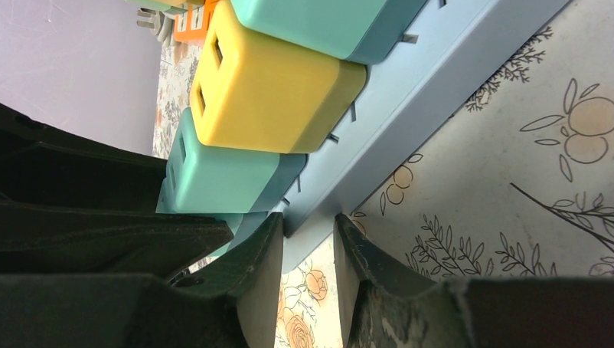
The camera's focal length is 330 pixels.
- depth offset the surface at (89, 99) relative to the surface at (482, 262): 45.5 centimeters
- the surface at (505, 206) z distance from camera: 9.7 centimeters
- front-most of the surface at (251, 54), the surface at (444, 198): the surface at (251, 54)
- the surface at (569, 100) distance to camera: 8.5 centimeters
- distance camera to the surface at (89, 232): 11.1 centimeters
- point-to-point distance the surface at (89, 99)–the surface at (251, 54): 59.8 centimeters
